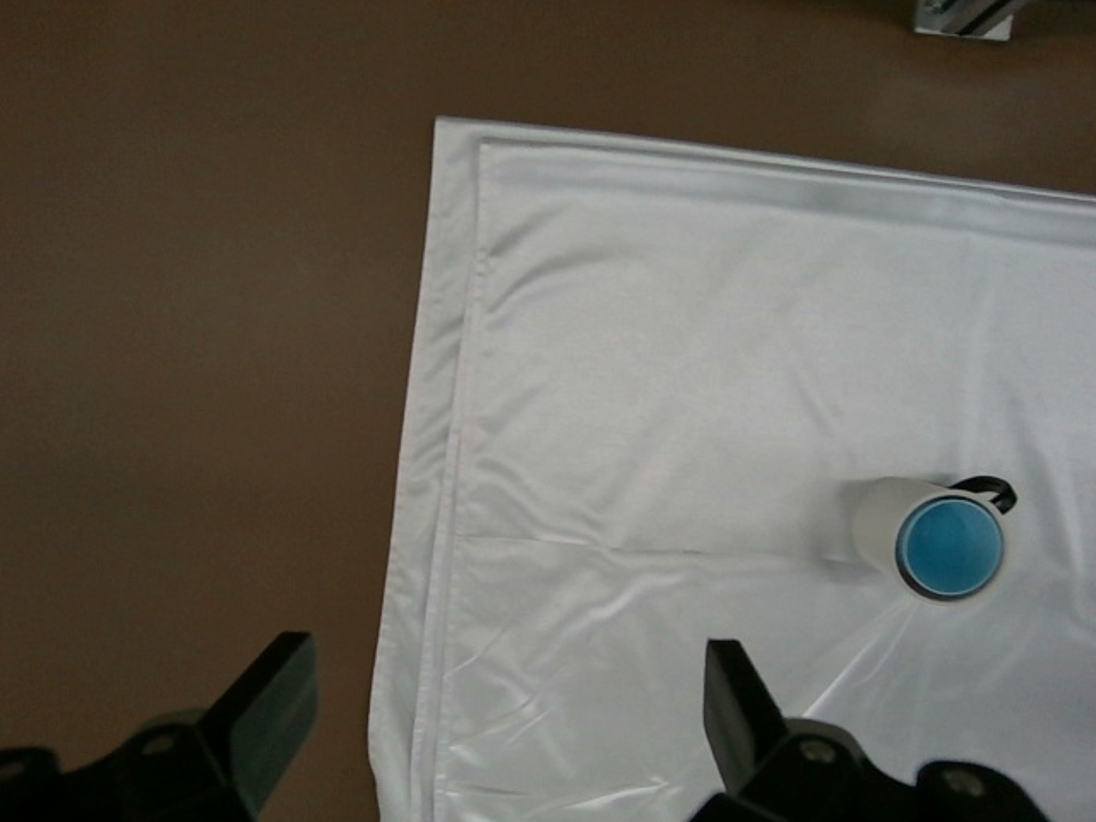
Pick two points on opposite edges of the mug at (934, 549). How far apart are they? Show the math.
True size ≈ 9.1 cm
Edge pixels: (934, 485), (934, 600)
Apparent size = 600 − 485 = 115 px
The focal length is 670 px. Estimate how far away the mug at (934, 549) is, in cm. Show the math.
Distance = focal length × true size / apparent size = 670 × 9.1 / 115 = 53.0 cm
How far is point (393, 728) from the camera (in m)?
0.626
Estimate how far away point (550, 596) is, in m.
0.614
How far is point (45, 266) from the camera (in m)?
0.603
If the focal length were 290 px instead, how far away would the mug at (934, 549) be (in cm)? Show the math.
Distance = focal length × true size / apparent size = 290 × 9.1 / 115 = 22.9 cm
